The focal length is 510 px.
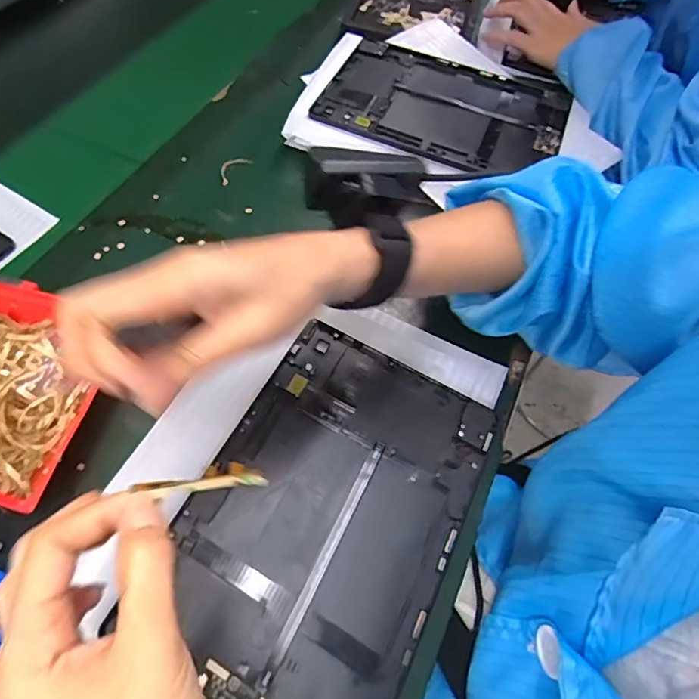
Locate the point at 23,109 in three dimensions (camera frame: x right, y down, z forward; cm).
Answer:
(-72.1, -52.9, 102.7)

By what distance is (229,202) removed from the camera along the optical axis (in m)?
0.45

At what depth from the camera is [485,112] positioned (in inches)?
19.75

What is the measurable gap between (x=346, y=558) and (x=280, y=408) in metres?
0.10

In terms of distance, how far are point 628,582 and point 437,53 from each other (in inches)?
21.17

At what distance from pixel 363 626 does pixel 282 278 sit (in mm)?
208

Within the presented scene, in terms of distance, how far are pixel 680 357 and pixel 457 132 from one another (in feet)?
1.06

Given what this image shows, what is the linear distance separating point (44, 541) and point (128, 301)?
0.09m

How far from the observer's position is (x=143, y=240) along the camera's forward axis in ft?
1.37

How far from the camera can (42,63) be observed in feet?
3.29

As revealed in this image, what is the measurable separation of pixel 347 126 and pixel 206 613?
0.41 metres

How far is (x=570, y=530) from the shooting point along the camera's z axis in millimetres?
291

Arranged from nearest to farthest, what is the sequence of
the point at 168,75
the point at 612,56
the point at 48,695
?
the point at 48,695 → the point at 612,56 → the point at 168,75

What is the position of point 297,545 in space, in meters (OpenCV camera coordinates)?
(-0.033, 0.117, 0.323)

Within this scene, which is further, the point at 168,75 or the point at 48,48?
the point at 48,48

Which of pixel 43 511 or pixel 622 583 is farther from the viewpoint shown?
pixel 43 511

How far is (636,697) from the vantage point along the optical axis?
0.22 meters

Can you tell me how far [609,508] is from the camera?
0.883 ft

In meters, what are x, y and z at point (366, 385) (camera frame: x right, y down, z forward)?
(0.011, 0.024, 0.377)

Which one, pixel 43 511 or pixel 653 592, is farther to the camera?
pixel 43 511

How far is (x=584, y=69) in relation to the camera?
540mm

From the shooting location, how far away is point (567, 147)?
1.637 feet

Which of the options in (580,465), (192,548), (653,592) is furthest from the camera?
(192,548)
